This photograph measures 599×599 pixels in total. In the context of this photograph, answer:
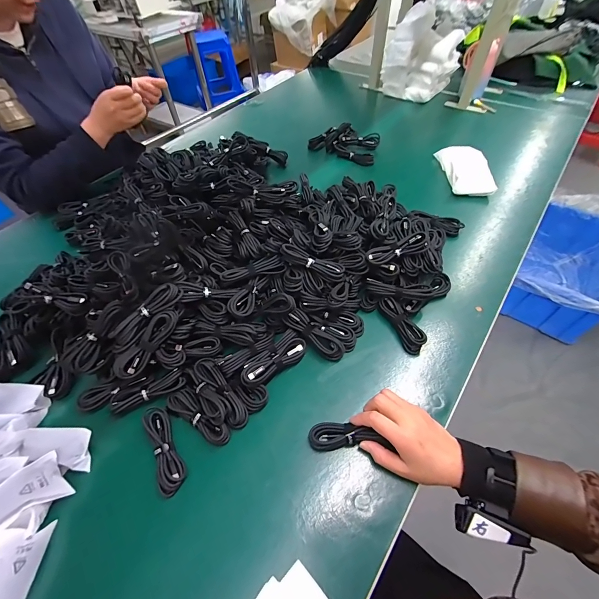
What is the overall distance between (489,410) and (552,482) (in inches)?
39.74

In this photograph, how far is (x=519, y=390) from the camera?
1196 mm

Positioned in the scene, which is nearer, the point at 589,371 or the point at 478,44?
the point at 478,44

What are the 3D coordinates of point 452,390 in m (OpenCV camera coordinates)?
(0.225, 0.134, 0.443)

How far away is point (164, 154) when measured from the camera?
68.2cm

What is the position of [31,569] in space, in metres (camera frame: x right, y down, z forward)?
(-0.296, 0.298, 0.333)

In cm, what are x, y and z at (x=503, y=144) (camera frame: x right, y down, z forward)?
(63.2, -48.2, 93.5)

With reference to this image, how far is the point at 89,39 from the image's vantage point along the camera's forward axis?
2.454ft

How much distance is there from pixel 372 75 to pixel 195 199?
848mm

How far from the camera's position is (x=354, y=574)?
1.074 feet

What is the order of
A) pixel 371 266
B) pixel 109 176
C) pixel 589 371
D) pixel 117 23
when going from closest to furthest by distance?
pixel 371 266 → pixel 109 176 → pixel 589 371 → pixel 117 23

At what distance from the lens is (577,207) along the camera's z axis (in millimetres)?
1382

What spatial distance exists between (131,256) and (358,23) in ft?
3.71

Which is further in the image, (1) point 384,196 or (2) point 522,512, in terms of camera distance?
(1) point 384,196

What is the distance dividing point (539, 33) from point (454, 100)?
15.62 inches

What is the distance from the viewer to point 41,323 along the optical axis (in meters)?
0.50

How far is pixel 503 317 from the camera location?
1.38m

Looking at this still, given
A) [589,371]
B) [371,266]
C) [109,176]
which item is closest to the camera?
[371,266]

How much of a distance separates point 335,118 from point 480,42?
575 mm

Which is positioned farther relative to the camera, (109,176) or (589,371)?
(589,371)

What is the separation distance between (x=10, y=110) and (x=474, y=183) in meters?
0.79

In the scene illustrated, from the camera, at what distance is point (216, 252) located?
21.43 inches

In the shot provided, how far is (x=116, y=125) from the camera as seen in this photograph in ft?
2.24
